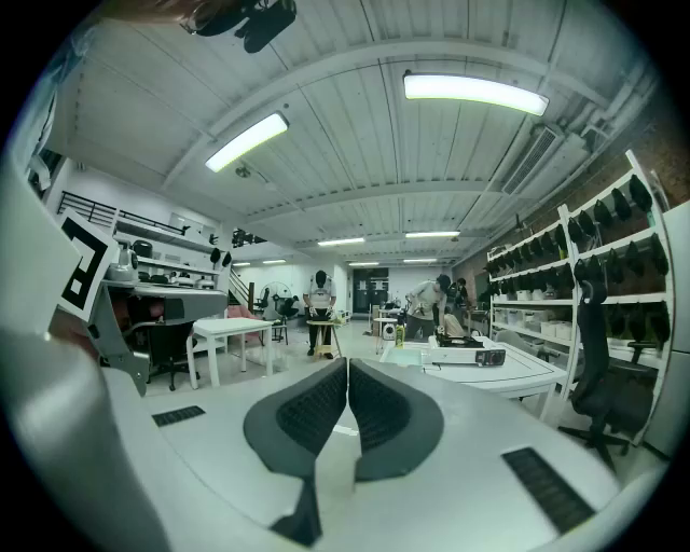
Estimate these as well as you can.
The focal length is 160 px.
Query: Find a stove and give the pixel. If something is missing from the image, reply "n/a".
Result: 482,350
